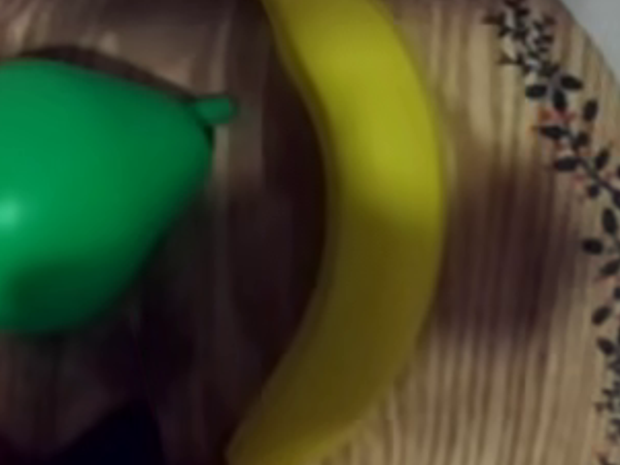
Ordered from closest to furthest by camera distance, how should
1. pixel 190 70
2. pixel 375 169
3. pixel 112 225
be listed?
pixel 112 225 → pixel 375 169 → pixel 190 70

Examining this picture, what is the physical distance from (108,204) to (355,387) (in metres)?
0.078

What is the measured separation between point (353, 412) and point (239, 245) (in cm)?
5.9

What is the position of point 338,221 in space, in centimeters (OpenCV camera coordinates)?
(0.7, -0.3, 20.4)

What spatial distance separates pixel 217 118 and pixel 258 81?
17mm

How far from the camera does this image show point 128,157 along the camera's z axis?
0.180 m

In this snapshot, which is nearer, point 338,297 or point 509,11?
point 338,297

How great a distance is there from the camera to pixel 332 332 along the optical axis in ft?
0.665

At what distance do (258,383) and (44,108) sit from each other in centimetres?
10.5

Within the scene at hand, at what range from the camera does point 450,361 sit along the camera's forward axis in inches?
9.45

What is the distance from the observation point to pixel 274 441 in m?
0.210

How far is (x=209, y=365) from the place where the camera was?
0.232m

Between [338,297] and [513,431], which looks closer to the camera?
[338,297]

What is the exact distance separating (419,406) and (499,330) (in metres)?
0.034

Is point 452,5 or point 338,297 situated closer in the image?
point 338,297

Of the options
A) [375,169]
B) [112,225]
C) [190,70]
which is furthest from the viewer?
[190,70]

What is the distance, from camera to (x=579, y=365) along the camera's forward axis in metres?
0.241

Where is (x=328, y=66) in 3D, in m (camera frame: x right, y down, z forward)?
(0.004, -0.042, 0.201)

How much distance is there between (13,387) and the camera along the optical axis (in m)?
0.223

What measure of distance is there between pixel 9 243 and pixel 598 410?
184 millimetres

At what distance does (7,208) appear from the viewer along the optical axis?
0.164 m

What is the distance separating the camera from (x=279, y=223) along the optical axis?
0.761 feet

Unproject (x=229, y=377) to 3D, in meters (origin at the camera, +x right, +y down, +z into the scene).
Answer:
(-0.024, 0.042, 0.232)
